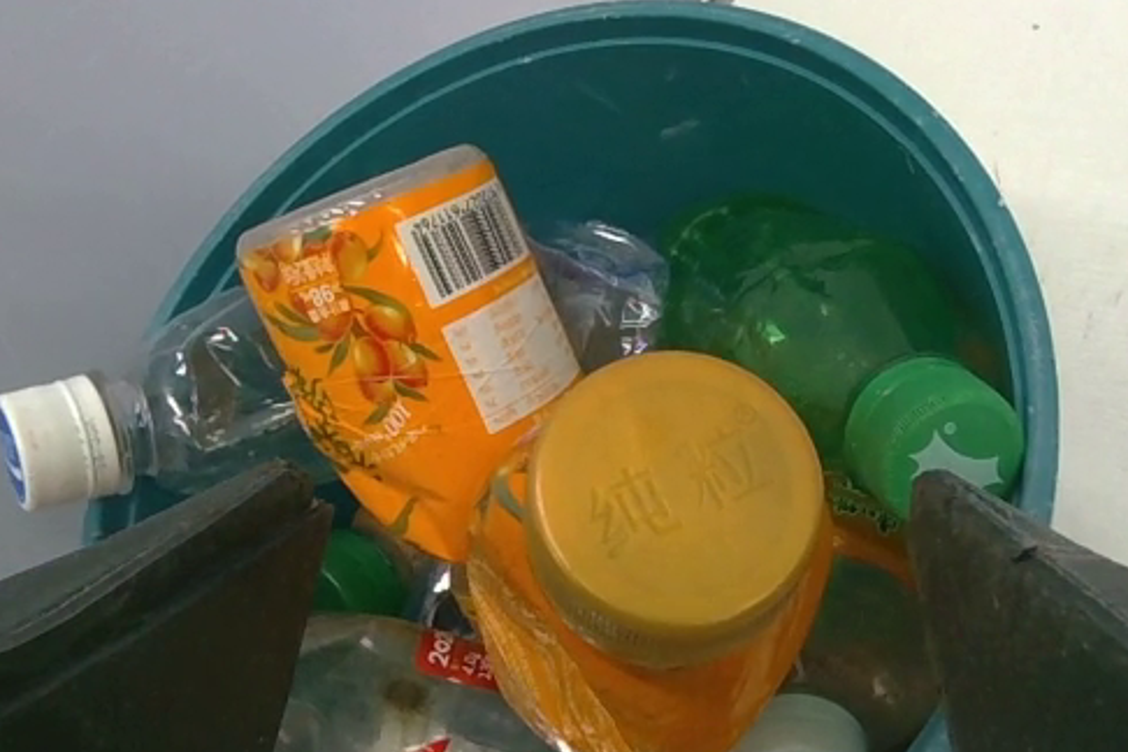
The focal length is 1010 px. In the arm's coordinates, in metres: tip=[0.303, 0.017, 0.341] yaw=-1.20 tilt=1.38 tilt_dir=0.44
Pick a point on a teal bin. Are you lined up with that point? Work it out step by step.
Teal bin: pixel (651, 105)
Spot straight below the gripper: (607, 486)
Offset right in the picture ~ -0.023 m (as if seen from straight overhead; perspective puts the point's pixel right of the landing spot)
Offset up in the picture ~ 0.153 m
Picture right, in the arm's axes = (cos(yaw), sin(yaw)) = (cos(-1.20), sin(-1.20)) = (0.362, -0.932)
Picture up, in the arm's axes = (-sin(yaw), cos(yaw)) = (0.932, 0.362)
Move = offset right * picture right + offset up * picture up = -0.023 * (0.362, -0.932) + 0.153 * (0.932, 0.362) = (0.134, 0.077) m
Target = tip + move = (0.303, 0.017) + (0.134, 0.077) = (0.437, 0.094) m
Length of the move = sqrt(0.134**2 + 0.077**2) = 0.155 m
Lined up (within 0.02 m)? 0.155 >= 0.02, so no
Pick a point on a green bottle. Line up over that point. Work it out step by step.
Green bottle: pixel (808, 300)
Spot straight below the gripper: (607, 486)
Offset right in the picture ~ 0.023 m
Offset up in the picture ~ 0.061 m
Picture right, in the arm's axes = (cos(yaw), sin(yaw)) = (cos(-1.20), sin(-1.20)) = (0.362, -0.932)
Picture up, in the arm's axes = (-sin(yaw), cos(yaw)) = (0.932, 0.362)
Move = offset right * picture right + offset up * picture up = 0.023 * (0.362, -0.932) + 0.061 * (0.932, 0.362) = (0.065, 0.001) m
Target = tip + move = (0.303, 0.017) + (0.065, 0.001) = (0.368, 0.018) m
Length of the move = sqrt(0.065**2 + 0.001**2) = 0.065 m
Lined up before the move (within 0.02 m)? 0.065 >= 0.02, so no
